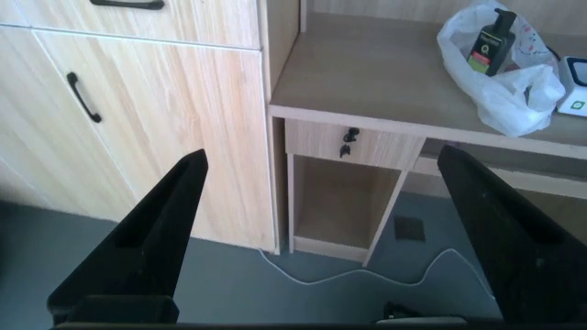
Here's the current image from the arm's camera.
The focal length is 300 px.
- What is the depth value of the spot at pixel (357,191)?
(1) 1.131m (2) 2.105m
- 1
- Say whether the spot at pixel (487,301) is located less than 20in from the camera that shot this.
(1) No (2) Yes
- 1
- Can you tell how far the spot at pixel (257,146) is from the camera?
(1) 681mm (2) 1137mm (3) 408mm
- 1
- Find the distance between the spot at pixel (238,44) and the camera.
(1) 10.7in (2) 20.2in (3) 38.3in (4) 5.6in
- 2
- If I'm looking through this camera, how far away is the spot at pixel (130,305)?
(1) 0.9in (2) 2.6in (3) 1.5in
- 2
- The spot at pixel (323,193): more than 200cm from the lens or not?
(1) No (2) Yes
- 1
